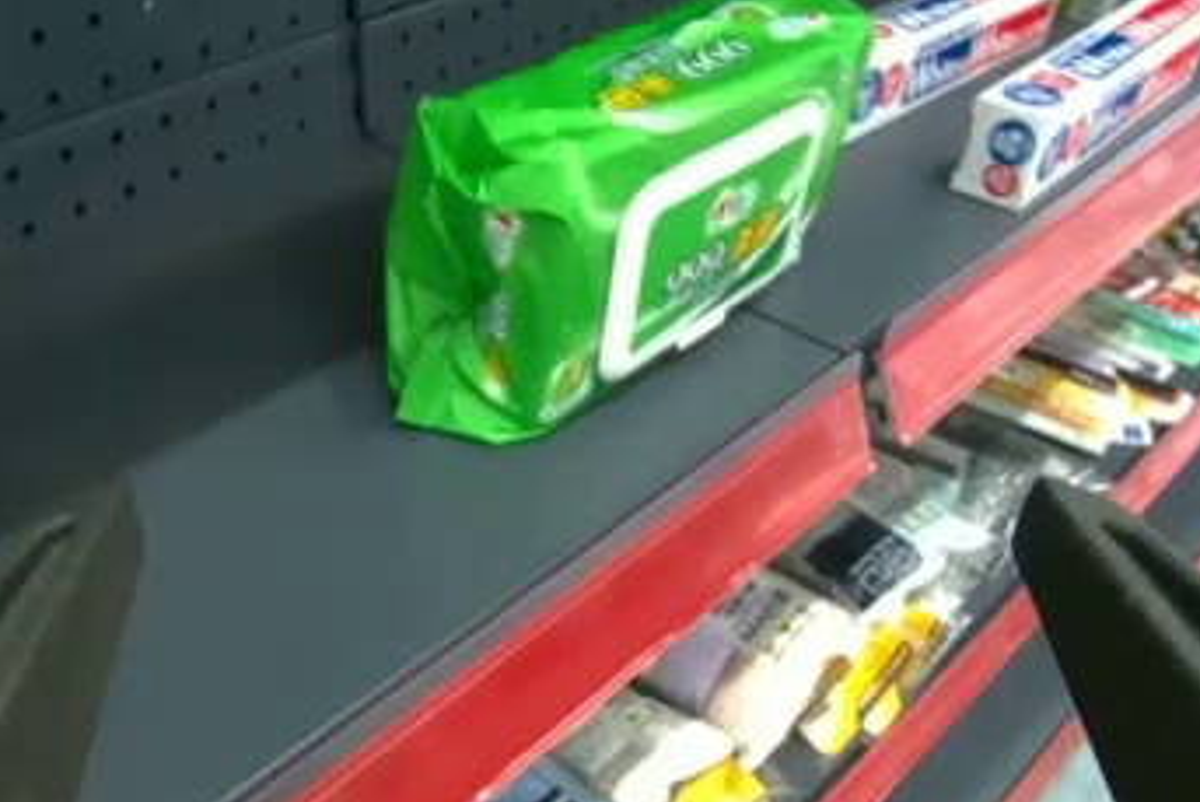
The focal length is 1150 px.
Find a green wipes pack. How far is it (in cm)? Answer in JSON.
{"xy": [613, 176], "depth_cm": 34.6}
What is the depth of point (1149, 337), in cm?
114.3
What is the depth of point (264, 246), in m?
0.529
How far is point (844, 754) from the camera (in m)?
0.813
